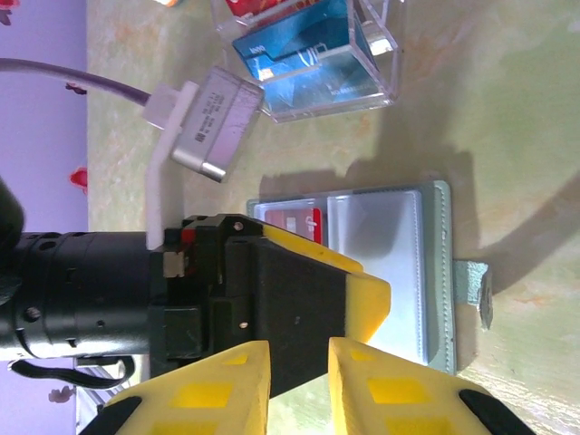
Would pixel (130, 156) be more than 100 cm from the camera in this shot?
[a] Yes
[b] No
b
depth from camera for pixel (40, 205)
[a] 273 cm
[b] 570 cm
[c] 131 cm
[d] 62 cm
d
Which is more close to camera, pixel (212, 286) or pixel (372, 86)?
[a] pixel (372, 86)
[b] pixel (212, 286)
b
is pixel (446, 128) nearer to camera compared to pixel (199, 343)
[a] Yes
[b] No
b
Straight-line distance, pixel (489, 263) to pixel (446, 128)?
[a] 10 cm
[b] 5 cm
[c] 7 cm
[d] 3 cm
c
